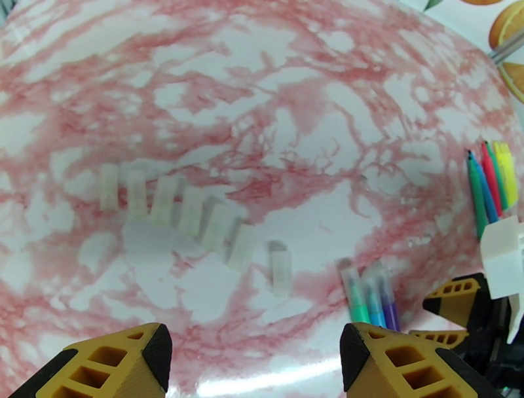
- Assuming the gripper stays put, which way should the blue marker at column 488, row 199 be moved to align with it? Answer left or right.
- left
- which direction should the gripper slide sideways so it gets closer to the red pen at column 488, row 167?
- right
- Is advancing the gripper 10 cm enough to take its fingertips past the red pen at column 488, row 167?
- no
